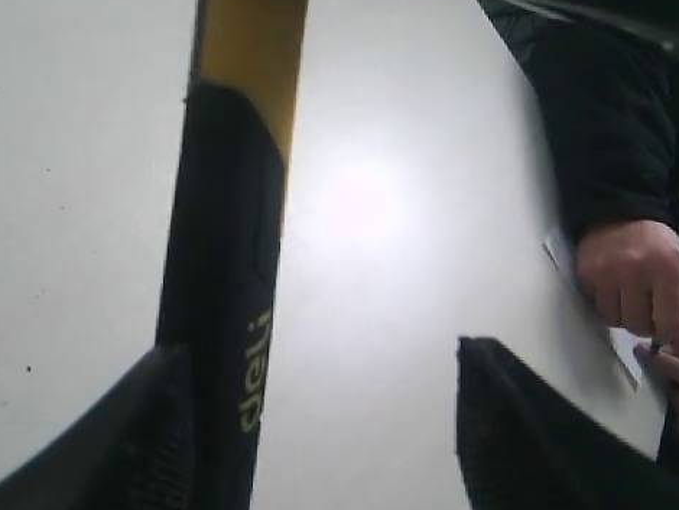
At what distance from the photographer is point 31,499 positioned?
7.4cm

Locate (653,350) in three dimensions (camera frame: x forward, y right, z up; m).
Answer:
(0.623, 0.265, -0.079)

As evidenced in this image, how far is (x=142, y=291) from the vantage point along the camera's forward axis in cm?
30.5

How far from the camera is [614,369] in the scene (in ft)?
1.91

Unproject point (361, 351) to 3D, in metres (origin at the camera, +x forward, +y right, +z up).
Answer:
(0.387, 0.012, -0.052)

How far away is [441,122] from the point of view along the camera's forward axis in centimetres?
54.6

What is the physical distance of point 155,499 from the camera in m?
0.10

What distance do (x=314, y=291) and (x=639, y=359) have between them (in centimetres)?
36.5

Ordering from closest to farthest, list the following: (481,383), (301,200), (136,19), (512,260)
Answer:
(481,383) → (136,19) → (301,200) → (512,260)

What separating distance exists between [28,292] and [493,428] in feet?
0.72

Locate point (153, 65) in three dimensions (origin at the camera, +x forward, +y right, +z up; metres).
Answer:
(0.359, -0.096, 0.098)

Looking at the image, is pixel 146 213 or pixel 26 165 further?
pixel 146 213

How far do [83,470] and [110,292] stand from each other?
225 mm

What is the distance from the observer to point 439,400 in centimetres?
41.6

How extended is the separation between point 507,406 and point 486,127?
525 millimetres

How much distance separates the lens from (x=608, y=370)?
1.886ft

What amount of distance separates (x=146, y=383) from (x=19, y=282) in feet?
0.64

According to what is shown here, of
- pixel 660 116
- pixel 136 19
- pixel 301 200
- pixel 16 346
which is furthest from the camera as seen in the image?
pixel 660 116

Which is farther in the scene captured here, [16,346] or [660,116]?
[660,116]

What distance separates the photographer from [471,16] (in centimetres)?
66.7

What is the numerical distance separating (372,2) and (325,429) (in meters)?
0.34

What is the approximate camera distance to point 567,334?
0.55 meters

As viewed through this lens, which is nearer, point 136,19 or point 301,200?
point 136,19
